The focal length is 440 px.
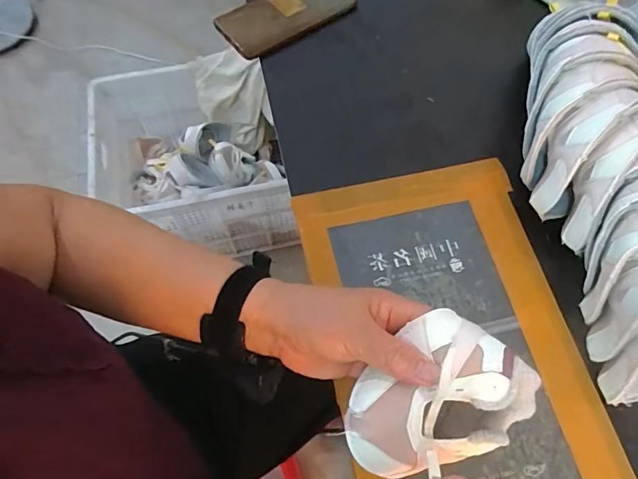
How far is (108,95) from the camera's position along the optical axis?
1.15 m

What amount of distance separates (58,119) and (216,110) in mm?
625

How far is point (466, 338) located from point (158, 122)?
3.750ft

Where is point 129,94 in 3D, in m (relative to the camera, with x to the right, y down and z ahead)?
(-0.478, -0.368, 1.145)

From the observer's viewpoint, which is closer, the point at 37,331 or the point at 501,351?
the point at 37,331

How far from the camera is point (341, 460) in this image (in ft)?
3.28

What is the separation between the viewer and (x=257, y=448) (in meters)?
0.55

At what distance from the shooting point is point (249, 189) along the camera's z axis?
947 millimetres

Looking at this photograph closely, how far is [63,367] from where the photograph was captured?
0.838 feet

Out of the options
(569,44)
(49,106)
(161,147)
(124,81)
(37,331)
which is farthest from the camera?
(49,106)

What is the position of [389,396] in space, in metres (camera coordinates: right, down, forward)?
(0.047, 0.103, 0.285)

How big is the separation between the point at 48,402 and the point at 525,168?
1.369 feet

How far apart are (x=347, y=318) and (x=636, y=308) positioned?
0.674 ft

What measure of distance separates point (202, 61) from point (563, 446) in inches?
42.49

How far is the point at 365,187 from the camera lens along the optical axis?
17.20 inches

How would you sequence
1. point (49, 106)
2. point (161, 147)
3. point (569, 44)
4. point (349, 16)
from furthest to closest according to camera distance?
1. point (49, 106)
2. point (161, 147)
3. point (349, 16)
4. point (569, 44)

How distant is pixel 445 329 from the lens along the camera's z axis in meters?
0.29

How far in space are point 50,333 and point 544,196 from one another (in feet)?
1.28

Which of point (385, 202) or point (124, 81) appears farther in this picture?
point (124, 81)

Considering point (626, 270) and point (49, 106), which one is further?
point (49, 106)

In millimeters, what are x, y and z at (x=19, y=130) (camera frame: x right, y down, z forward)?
(-941, -343, 1442)

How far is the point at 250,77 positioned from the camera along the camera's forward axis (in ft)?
3.59

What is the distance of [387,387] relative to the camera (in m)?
0.29
